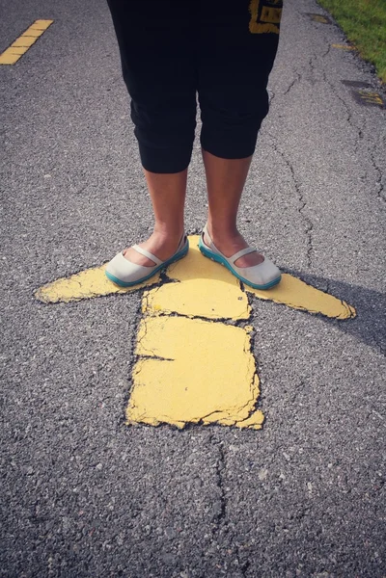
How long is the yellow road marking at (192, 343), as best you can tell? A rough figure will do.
0.7 m

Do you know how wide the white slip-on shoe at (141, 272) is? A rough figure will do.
0.1 m

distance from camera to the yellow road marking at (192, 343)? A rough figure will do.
1.3 m

